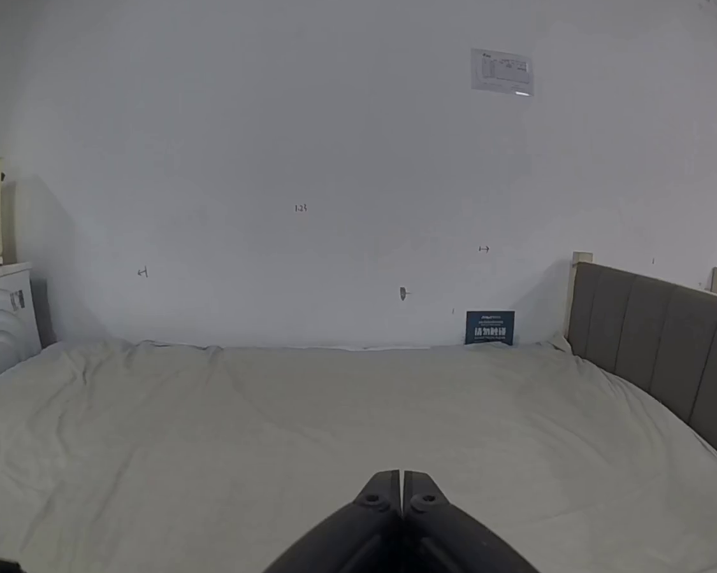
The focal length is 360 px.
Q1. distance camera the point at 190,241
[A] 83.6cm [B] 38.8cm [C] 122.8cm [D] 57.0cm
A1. C

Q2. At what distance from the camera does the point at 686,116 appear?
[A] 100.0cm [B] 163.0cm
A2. A

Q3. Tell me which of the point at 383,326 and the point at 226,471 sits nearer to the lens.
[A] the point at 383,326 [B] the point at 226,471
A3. B

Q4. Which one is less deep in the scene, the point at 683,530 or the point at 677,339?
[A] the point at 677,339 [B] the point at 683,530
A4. B

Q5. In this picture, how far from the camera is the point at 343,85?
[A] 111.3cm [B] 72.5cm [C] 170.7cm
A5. A

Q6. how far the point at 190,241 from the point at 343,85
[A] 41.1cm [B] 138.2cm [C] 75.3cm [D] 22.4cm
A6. C

